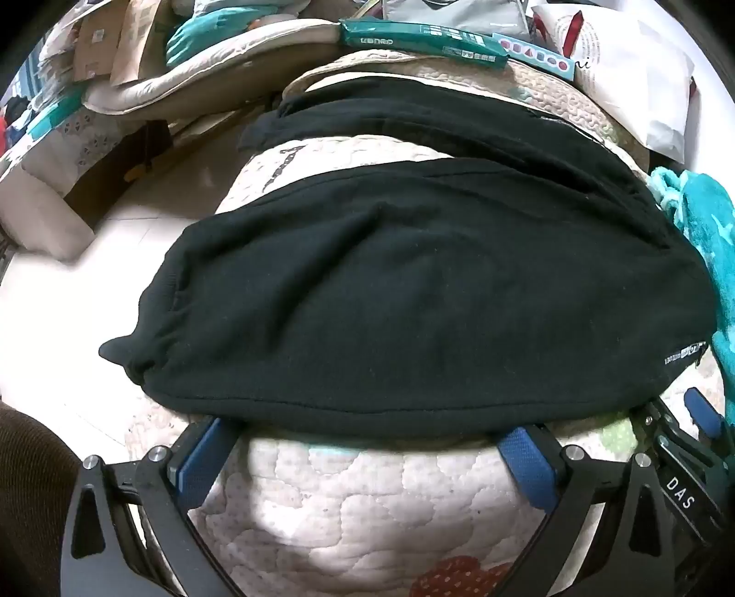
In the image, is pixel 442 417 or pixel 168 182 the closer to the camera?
pixel 442 417

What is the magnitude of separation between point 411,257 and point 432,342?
4.6cm

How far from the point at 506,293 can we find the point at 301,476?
0.396 feet

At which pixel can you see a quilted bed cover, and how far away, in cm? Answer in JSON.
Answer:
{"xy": [348, 505], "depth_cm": 8.3}

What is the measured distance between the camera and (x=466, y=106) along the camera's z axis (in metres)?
0.263

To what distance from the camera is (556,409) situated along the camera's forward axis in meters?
0.092

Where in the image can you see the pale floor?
[55, 294]

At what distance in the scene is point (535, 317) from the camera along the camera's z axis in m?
0.117

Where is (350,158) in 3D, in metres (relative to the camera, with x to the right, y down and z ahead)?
(-0.011, -0.110, 0.186)

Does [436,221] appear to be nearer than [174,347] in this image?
No

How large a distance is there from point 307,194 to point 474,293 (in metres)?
0.111

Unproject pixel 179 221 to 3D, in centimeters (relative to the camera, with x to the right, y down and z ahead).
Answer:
(-52.5, -24.5, 64.2)

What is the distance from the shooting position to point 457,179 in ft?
0.565

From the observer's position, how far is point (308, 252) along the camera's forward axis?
13.5 centimetres

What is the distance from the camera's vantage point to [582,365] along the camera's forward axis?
105 mm

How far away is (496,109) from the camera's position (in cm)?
26.7

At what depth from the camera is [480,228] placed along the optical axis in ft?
0.494

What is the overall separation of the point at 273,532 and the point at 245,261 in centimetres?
12.8

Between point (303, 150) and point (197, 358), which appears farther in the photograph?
point (303, 150)
